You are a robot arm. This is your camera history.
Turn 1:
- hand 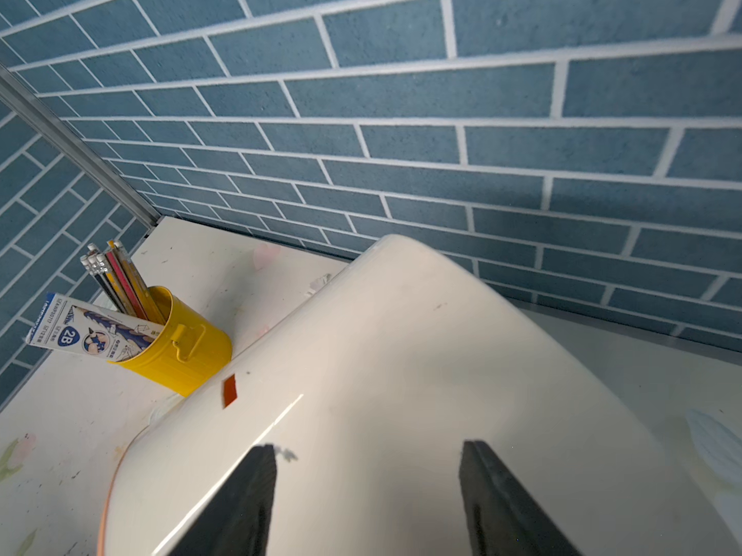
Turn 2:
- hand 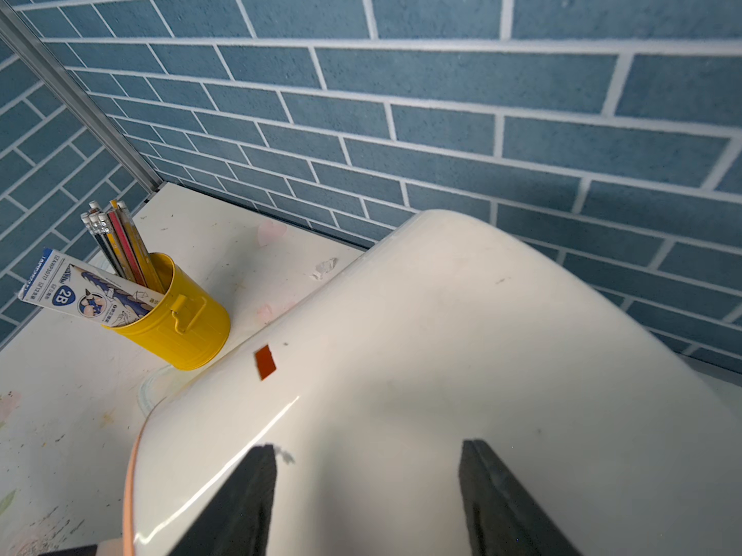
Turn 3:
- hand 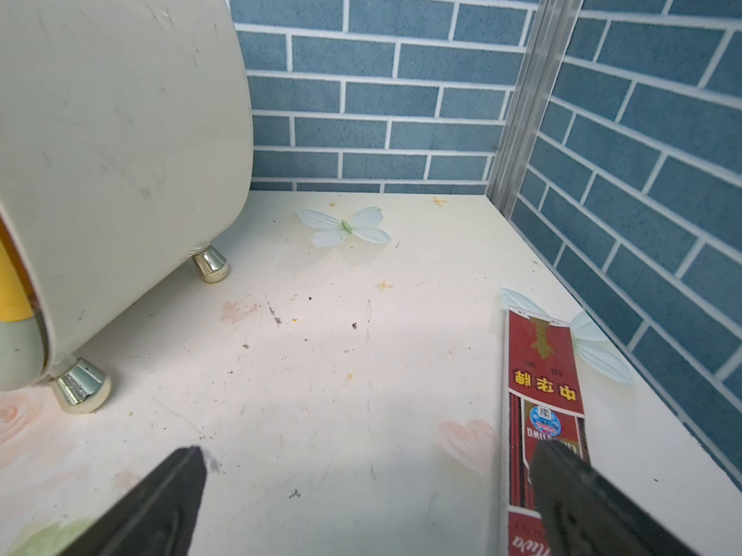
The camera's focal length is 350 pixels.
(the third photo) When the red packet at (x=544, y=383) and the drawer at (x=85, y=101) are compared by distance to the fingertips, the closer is the drawer.
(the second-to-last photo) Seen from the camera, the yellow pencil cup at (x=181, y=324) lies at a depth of 38cm.
